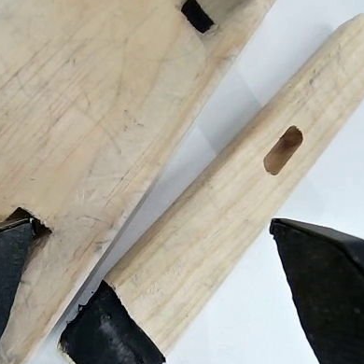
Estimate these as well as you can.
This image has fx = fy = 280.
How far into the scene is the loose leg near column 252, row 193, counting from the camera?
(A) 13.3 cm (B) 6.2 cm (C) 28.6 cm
A

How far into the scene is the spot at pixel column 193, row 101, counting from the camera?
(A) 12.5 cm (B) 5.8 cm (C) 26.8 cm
A

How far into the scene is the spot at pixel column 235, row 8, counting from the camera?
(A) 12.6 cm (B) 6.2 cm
A

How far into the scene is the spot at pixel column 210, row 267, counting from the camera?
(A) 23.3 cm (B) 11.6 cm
B

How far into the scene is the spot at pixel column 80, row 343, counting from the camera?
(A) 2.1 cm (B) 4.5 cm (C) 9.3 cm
C

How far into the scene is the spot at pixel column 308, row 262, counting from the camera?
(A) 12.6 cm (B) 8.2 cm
B

